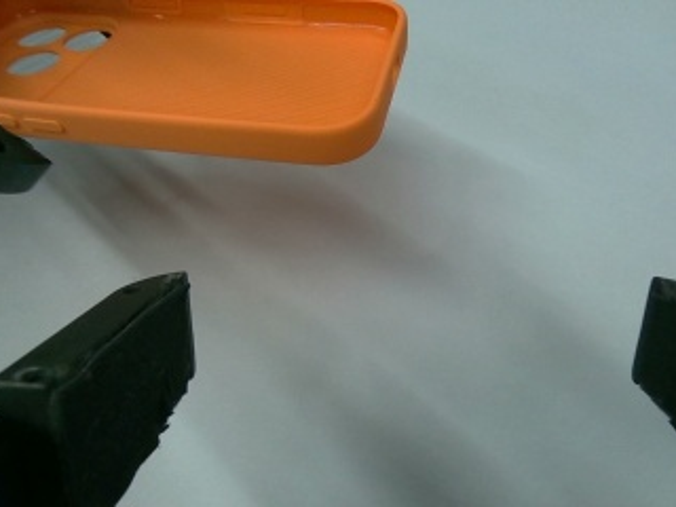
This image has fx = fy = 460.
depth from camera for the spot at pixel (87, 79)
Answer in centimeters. 16.0 cm.
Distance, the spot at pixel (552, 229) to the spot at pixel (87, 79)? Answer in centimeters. 17.9 cm.
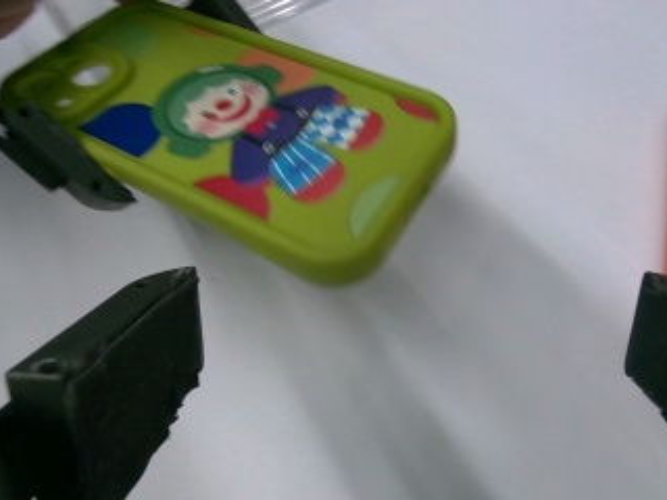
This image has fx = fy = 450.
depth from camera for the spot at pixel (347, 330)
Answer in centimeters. 19.0 cm.
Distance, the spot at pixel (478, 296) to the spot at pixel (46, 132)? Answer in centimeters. 16.4 cm.
